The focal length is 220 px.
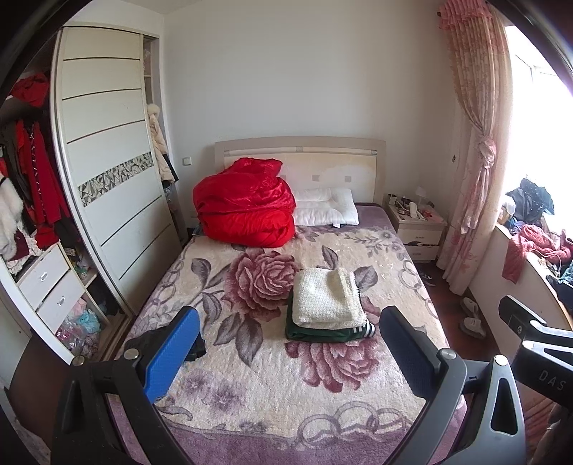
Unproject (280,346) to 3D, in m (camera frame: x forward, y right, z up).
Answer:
(0.799, -0.025, -0.402)

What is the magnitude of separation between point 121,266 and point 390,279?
1.791m

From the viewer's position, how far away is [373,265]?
1.199 meters

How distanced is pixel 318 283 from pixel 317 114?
150.6 cm

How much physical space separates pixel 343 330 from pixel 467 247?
4.750 ft

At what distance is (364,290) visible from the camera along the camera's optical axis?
3.423 feet

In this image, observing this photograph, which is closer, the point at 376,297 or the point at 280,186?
the point at 376,297

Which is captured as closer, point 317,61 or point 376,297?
point 376,297

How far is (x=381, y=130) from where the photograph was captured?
1.659 metres

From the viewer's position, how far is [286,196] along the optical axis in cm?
147.3

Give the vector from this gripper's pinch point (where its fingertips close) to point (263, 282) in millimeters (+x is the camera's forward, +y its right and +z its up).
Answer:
(979, -120, -159)

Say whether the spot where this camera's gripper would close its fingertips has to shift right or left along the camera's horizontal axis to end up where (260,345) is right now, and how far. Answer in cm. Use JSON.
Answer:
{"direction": "left", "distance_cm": 10.7}

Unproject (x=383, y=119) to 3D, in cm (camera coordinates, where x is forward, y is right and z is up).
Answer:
(160.7, 86.2, 112.1)

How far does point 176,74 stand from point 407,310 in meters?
2.619

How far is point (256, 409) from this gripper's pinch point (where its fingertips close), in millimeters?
689

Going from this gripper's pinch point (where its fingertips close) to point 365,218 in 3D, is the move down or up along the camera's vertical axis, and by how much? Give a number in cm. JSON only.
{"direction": "up", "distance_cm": 24.4}

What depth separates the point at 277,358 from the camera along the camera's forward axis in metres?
0.755

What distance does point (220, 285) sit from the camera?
1.086 m

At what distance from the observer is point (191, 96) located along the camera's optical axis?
158.1 centimetres

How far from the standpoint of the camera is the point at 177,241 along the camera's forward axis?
2032 millimetres

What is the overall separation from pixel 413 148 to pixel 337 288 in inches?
67.85

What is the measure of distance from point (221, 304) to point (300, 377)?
1.646 feet

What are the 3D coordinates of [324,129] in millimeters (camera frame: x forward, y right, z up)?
(1714, 329, 1002)

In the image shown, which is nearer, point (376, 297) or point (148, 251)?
point (376, 297)

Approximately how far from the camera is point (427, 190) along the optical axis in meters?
1.901
